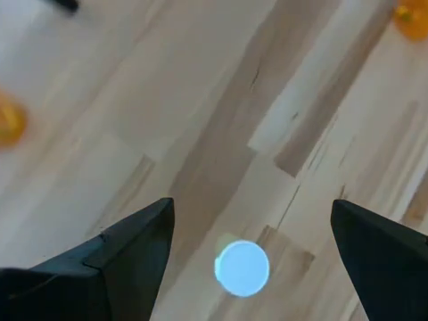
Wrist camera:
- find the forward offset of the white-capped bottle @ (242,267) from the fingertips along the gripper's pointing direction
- around 67 millimeters
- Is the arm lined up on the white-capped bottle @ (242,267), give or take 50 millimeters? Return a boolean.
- false
